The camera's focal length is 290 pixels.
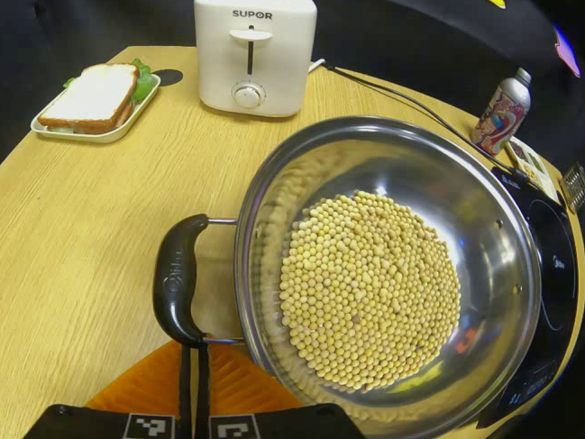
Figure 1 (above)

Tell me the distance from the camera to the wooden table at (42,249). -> That's 0.176 meters.
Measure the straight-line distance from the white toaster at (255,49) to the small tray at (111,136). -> approx 0.182 meters
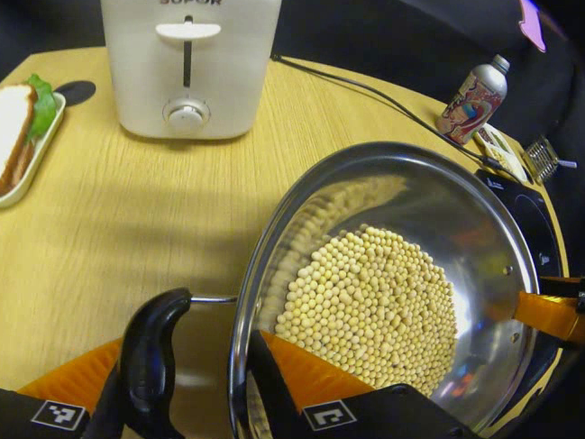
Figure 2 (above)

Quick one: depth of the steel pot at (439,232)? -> Maybe 0.245 meters.
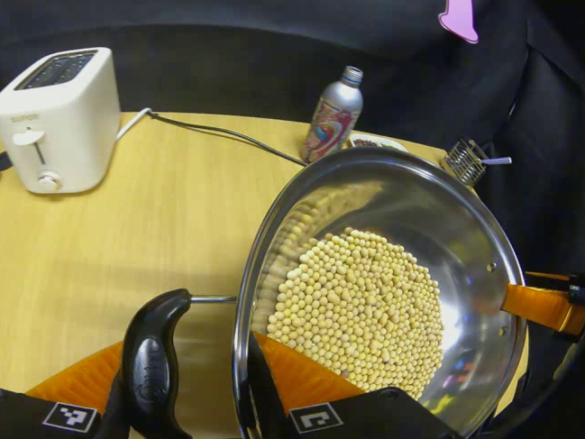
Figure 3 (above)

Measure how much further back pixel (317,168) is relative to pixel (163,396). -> That's about 0.092 meters.
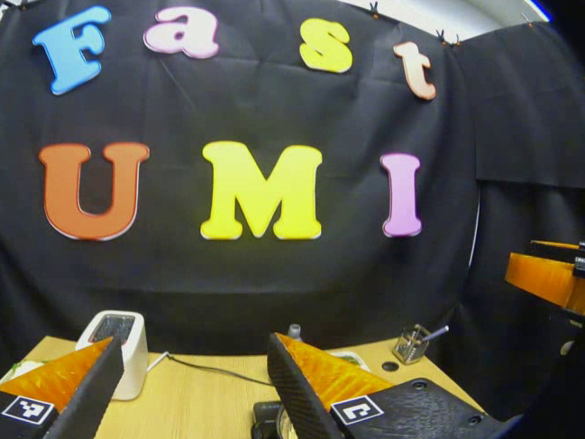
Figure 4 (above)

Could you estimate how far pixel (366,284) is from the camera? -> Estimated at 0.780 meters.
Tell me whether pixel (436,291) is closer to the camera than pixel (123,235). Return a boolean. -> False
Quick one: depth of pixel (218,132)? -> About 0.581 meters.
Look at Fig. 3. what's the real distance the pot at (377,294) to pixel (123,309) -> I'd say 0.194 meters.
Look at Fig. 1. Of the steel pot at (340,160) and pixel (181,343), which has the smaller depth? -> Pixel (181,343), I think.
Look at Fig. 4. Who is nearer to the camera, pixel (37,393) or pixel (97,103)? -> Looks like pixel (37,393).
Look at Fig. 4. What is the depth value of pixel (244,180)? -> 0.617 meters from the camera.
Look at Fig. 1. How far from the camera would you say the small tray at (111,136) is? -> The camera is 0.244 meters from the small tray at (111,136).
